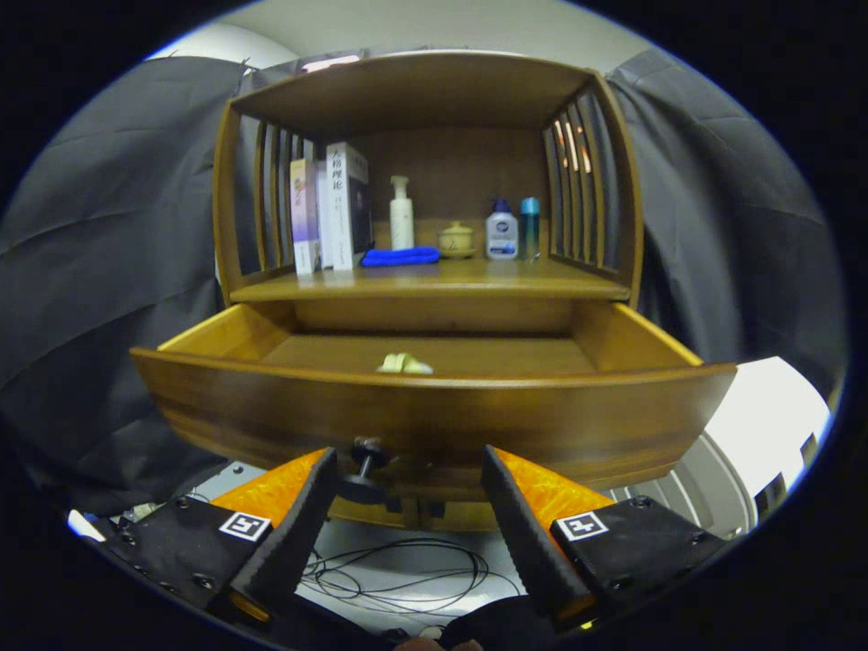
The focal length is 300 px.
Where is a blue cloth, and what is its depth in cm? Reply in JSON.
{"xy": [407, 256], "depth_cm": 49.3}
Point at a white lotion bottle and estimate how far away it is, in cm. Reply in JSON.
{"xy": [399, 204], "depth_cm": 50.8}
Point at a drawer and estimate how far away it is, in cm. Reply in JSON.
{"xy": [564, 382], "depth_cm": 12.9}
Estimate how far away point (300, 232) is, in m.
0.444
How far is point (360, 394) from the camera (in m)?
0.146
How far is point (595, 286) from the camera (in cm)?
30.1
